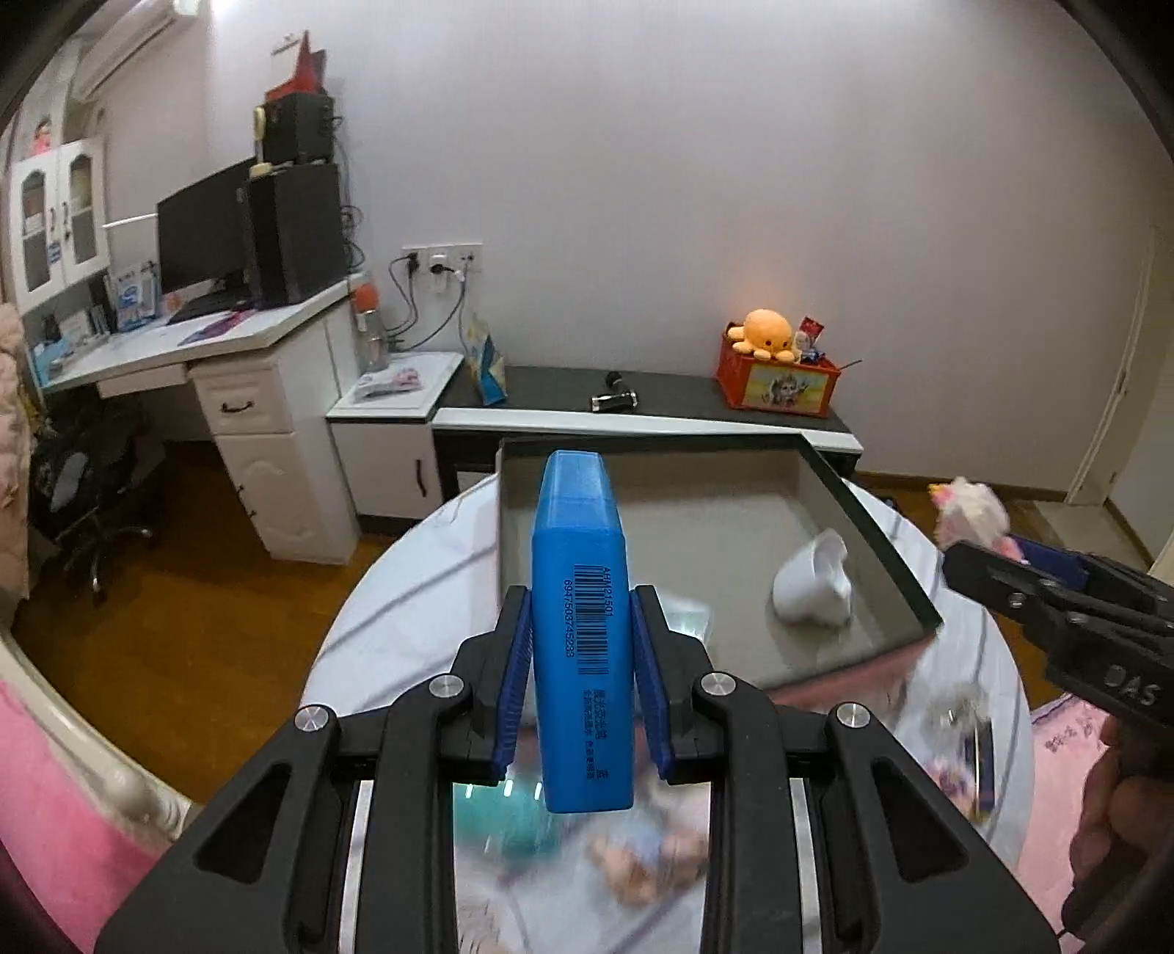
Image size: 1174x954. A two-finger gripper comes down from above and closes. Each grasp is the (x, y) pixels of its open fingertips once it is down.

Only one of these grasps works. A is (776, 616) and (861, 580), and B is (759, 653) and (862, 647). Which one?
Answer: A

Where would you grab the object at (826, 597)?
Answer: [[793, 545], [834, 635]]

